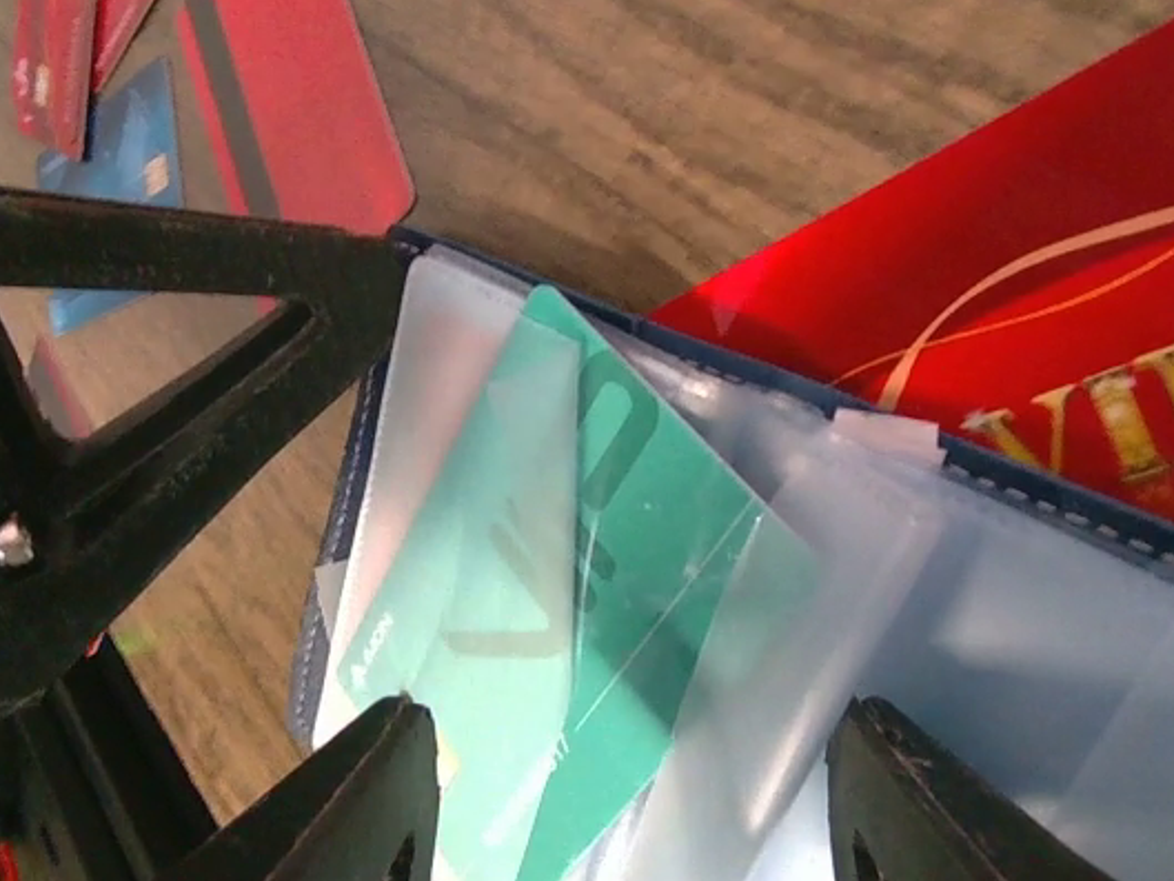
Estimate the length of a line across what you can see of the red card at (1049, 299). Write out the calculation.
Real size ≈ 4.3 cm
Edge pixels: (993, 445), (1153, 33)
Size in pixels = √((1153 − 993)² + (445 − 33)²) = 442 px
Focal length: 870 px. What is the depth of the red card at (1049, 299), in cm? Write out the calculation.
Distance from the camera = focal length × real size ÷ size in pixels = 870 × 4.3 ÷ 442 = 8.5 cm
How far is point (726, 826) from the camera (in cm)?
10.4
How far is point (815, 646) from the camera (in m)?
0.095
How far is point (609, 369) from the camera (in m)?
0.111
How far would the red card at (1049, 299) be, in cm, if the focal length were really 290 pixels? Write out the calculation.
Distance from the camera = focal length × real size ÷ size in pixels = 290 × 4.3 ÷ 442 = 2.8 cm
